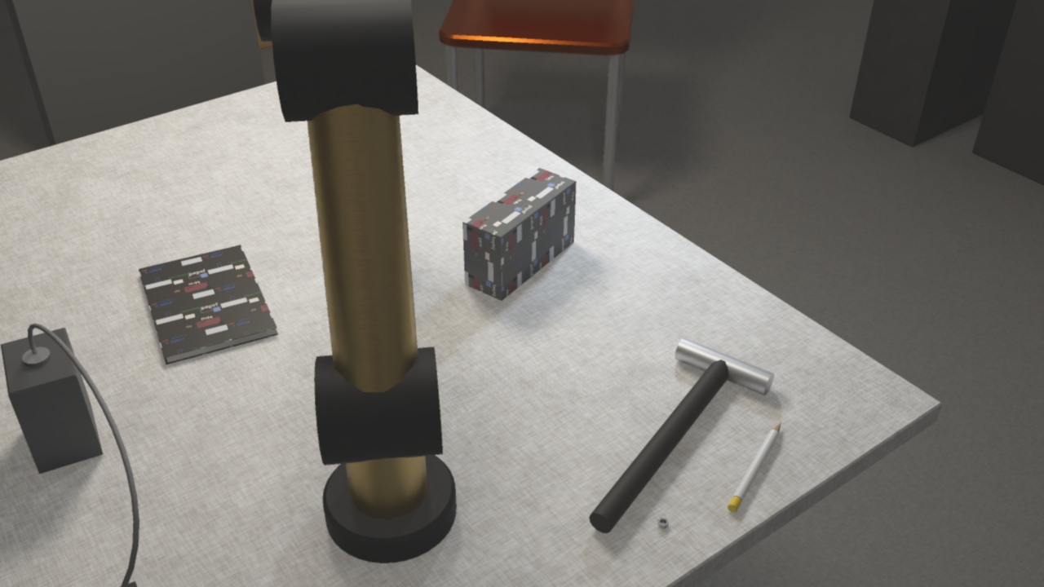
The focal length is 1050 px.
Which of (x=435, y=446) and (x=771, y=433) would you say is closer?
(x=435, y=446)

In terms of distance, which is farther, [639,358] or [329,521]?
[639,358]

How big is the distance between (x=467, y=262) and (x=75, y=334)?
1.563ft

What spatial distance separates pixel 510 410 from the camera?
1147 millimetres

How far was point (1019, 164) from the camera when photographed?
9.115 ft

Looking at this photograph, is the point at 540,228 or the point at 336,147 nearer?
the point at 336,147

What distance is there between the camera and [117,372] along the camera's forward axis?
1.197 meters

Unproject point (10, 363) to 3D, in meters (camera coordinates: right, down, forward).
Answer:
(-0.508, 0.069, 1.040)

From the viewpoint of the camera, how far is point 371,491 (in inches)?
37.72

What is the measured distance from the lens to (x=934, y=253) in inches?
98.30

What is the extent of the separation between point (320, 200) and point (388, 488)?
27.7 cm

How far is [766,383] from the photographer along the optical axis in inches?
45.30

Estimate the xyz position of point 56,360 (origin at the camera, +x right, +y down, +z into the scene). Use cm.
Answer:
(-46.3, 6.7, 104.3)

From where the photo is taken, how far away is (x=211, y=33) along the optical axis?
9.368 ft

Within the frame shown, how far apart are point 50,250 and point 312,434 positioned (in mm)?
529

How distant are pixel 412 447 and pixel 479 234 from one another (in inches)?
16.13

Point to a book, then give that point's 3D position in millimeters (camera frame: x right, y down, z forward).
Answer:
[205, 304], at (-386, 13, 1280)

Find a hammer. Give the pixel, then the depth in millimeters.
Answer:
(678, 424), 1095 millimeters

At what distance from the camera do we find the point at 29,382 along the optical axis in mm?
1017
